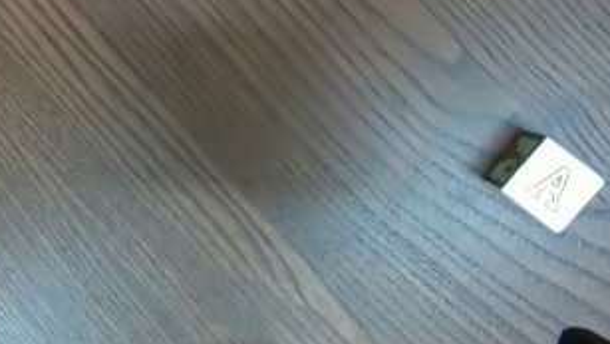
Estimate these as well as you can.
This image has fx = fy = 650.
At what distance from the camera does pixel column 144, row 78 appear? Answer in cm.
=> around 31.0 cm
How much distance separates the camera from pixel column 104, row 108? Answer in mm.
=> around 312 mm
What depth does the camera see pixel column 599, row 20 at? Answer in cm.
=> around 30.9 cm
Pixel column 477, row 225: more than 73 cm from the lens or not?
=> no
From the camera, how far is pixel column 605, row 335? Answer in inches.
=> around 13.0 in
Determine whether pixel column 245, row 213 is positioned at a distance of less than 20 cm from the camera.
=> no
